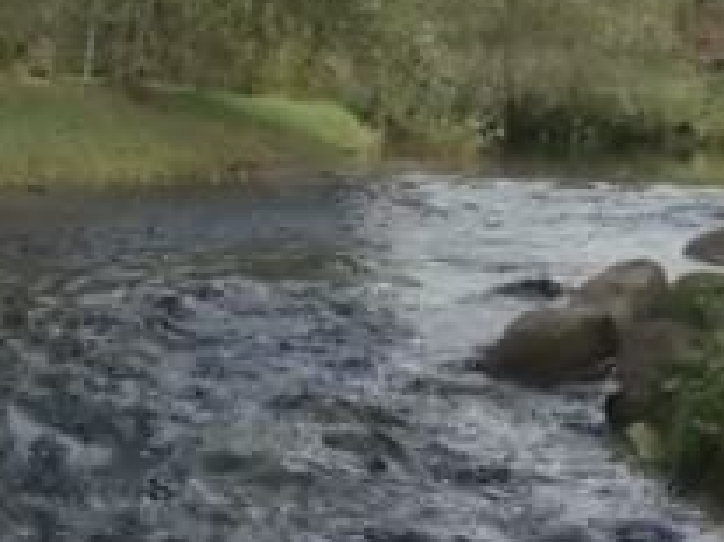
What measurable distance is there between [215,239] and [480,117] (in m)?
26.0

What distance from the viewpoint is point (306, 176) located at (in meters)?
28.2

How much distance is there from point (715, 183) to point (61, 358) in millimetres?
22144

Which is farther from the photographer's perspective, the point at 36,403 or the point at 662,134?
the point at 662,134

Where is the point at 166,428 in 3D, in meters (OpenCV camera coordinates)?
(-1.08, 0.87, 8.18)

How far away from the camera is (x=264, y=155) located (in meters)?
30.9

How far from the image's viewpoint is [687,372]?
8.62m

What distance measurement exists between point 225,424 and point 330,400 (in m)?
0.96

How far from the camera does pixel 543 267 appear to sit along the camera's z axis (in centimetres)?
1587

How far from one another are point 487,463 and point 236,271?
7089mm

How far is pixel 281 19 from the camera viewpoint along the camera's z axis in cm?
3451

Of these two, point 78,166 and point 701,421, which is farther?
point 78,166

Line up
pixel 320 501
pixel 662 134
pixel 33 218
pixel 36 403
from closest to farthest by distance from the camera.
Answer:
pixel 320 501 < pixel 36 403 < pixel 33 218 < pixel 662 134

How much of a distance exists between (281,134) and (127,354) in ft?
75.9

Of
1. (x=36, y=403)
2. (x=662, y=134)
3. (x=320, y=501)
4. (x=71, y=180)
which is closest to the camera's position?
(x=320, y=501)

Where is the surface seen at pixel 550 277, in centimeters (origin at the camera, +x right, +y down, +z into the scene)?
(176, 7, 1480)

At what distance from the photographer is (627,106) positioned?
43.6 metres

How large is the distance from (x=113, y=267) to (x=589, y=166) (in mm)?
22532

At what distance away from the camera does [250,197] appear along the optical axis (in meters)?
23.4

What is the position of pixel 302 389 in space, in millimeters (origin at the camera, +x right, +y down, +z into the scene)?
(-375, 746, 9412)

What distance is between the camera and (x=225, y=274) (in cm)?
1435

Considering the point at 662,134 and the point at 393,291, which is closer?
the point at 393,291

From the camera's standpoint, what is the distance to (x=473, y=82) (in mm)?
43956
